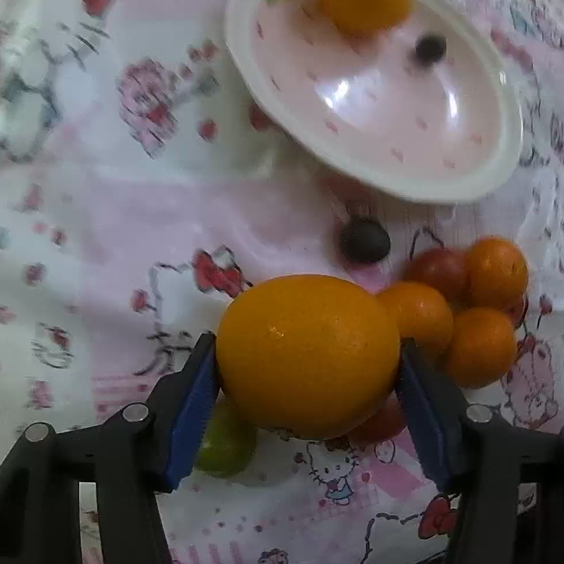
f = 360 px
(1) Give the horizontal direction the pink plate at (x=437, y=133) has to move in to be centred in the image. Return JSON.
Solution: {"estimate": "left"}
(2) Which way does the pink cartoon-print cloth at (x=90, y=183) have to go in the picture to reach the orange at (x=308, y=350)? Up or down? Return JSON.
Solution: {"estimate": "down"}
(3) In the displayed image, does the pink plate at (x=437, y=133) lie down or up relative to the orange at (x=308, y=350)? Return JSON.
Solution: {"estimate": "up"}
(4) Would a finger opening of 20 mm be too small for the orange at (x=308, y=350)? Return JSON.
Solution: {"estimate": true}
